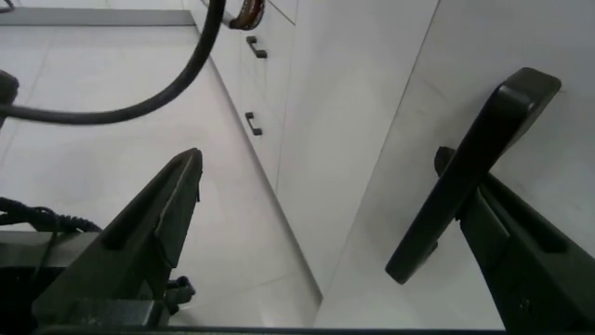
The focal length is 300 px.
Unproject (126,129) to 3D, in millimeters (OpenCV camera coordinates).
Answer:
(-635, -133, 1134)

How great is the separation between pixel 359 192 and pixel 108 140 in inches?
39.86

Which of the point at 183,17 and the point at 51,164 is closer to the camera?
the point at 51,164

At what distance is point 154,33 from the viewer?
177.3 cm

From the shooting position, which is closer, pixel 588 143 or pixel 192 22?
pixel 588 143

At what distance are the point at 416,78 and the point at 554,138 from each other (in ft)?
0.423

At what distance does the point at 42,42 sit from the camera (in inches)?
61.02

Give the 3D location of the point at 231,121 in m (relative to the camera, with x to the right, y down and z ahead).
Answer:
(-0.258, -0.177, 1.226)

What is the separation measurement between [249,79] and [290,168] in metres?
0.352

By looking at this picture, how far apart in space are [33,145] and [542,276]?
1.358 metres

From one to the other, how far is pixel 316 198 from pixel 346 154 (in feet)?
0.495

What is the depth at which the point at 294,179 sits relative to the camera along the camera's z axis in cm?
65.4

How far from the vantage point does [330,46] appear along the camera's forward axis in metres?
0.431

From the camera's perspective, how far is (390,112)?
336 mm

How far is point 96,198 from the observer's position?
0.893m

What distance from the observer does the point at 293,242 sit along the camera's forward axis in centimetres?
84.9

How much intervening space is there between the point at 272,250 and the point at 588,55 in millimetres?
750

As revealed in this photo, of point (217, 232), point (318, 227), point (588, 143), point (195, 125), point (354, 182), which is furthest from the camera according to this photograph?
point (195, 125)

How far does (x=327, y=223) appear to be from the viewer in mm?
535

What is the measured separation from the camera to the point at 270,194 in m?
0.969

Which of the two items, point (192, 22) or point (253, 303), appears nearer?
point (253, 303)

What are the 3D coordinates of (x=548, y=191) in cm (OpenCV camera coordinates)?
(17.2, 1.8, 20.4)

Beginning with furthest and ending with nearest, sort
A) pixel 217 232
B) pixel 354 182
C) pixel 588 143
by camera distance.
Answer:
pixel 217 232 → pixel 354 182 → pixel 588 143
